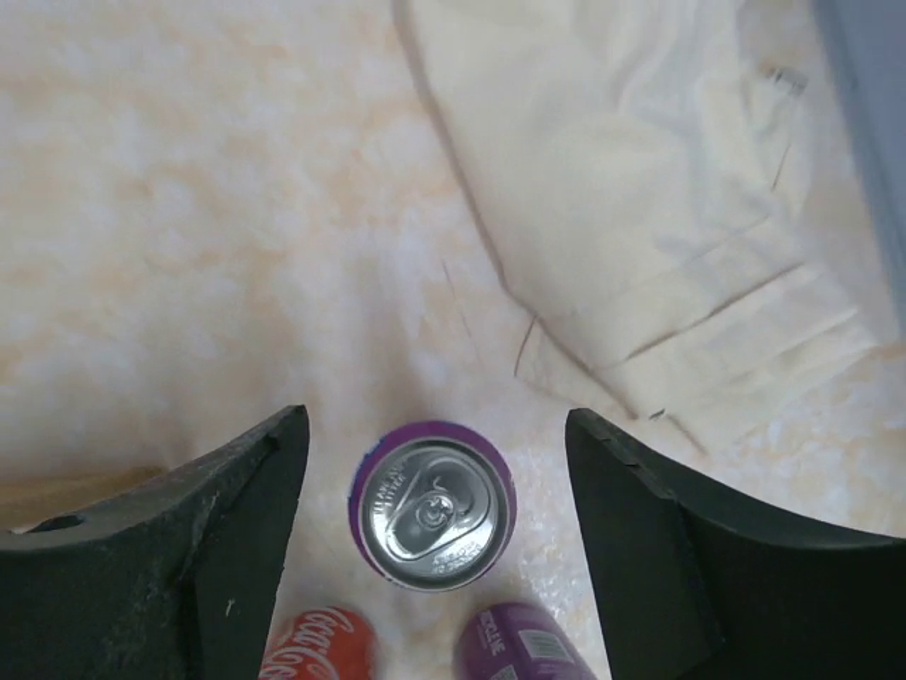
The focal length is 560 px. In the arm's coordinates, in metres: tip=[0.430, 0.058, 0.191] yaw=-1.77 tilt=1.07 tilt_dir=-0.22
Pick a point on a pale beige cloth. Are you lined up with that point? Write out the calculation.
Pale beige cloth: at (666, 213)
Where the gripper would land if lowered vertically: (433, 430)
Offset right in the picture ≈ 0.125 m
Offset up in the picture ≈ 0.120 m
Picture right, in the arm's axes = (cos(yaw), sin(yaw)) = (cos(-1.77), sin(-1.77)) = (-0.198, -0.980)
Picture up, in the arm's axes = (-sin(yaw), cos(yaw)) = (0.980, -0.198)
Move = offset right × picture right + offset up × picture up = 0.125 × (-0.198, -0.980) + 0.120 × (0.980, -0.198) = (0.093, -0.146) m
New position = tip + move = (0.430, 0.058) + (0.093, -0.146) = (0.523, -0.088) m
Distance to move = √(0.093² + (-0.146)²) = 0.173 m
Lined up (within 0.02 m)? 0.173 ≥ 0.02, so no
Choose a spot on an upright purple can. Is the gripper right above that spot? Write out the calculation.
Upright purple can: at (435, 512)
Where the gripper would land if lowered vertically: (433, 430)
Offset right in the picture ≈ 0.001 m
Offset up in the picture ≈ -0.028 m
Picture right, in the arm's axes = (cos(yaw), sin(yaw)) = (cos(-1.77), sin(-1.77)) = (-0.198, -0.980)
Picture up, in the arm's axes = (-sin(yaw), cos(yaw)) = (0.980, -0.198)
Move = offset right × picture right + offset up × picture up = 0.001 × (-0.198, -0.980) + (-0.028) × (0.980, -0.198) = (-0.028, 0.005) m
New position = tip + move = (0.430, 0.058) + (-0.028, 0.005) = (0.402, 0.063) m
Distance to move = √((-0.028)² + 0.005²) = 0.028 m
Lined up (within 0.02 m)? 0.028 ≥ 0.02, so no
